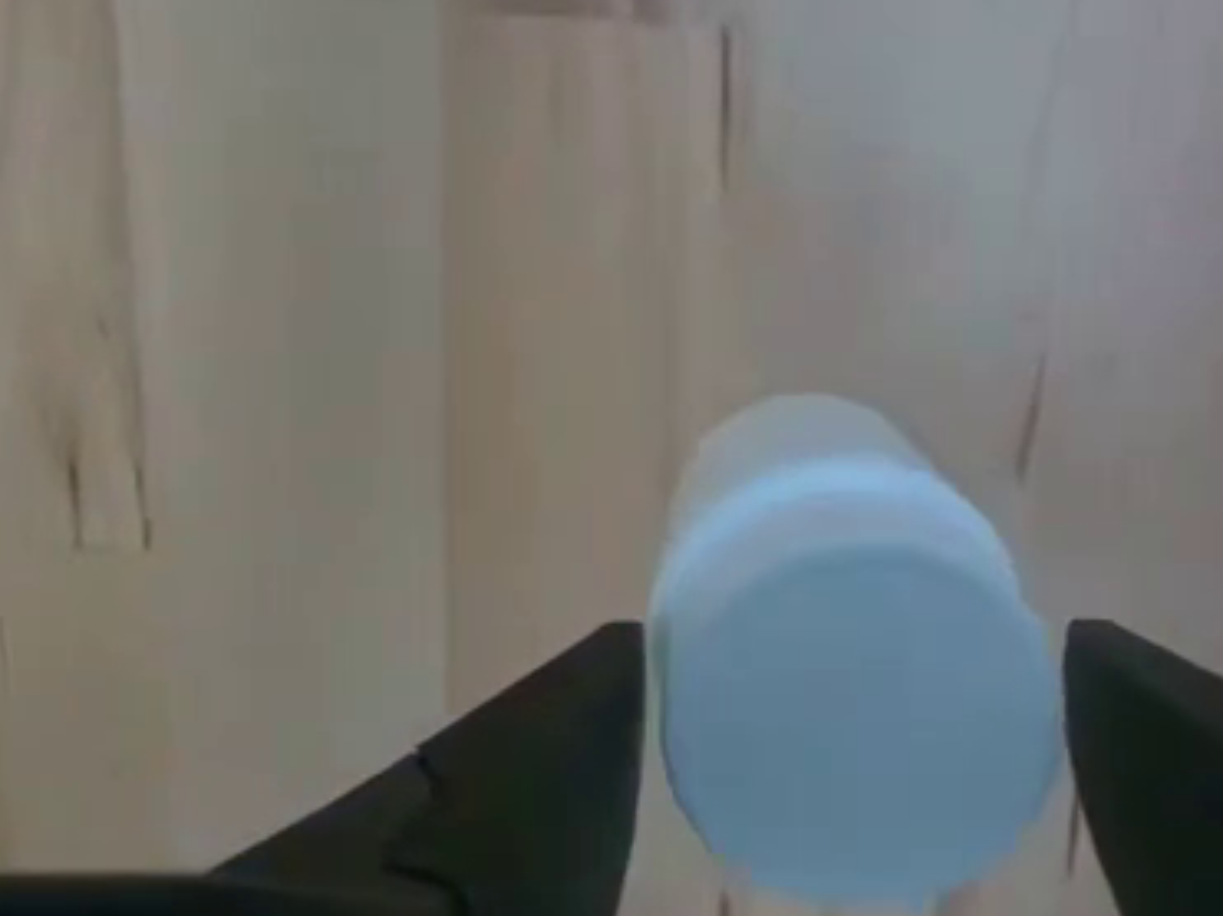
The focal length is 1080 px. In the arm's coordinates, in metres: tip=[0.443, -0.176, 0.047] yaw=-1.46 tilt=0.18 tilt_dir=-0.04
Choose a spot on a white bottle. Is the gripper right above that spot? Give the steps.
White bottle: at (858, 683)
Going straight down, the gripper lands at: (862, 662)
Error right in the image ≈ -0.002 m
Error up in the image ≈ 0.004 m
Image right, in the arm's axes = (cos(yaw), sin(yaw)) = (cos(-1.46), sin(-1.46)) = (0.111, -0.994)
Image up, in the arm's axes = (-sin(yaw), cos(yaw)) = (0.994, 0.111)
Move = error right × image right + error up × image up = -0.002 × (0.111, -0.994) + 0.004 × (0.994, 0.111) = (0.004, 0.002) m
Goal = tip + move = (0.443, -0.176) + (0.004, 0.002) = (0.447, -0.174) m
Distance to move = √(0.004² + 0.002²) = 0.004 m
Lined up (within 0.02 m)? 0.004 < 0.02, so yes
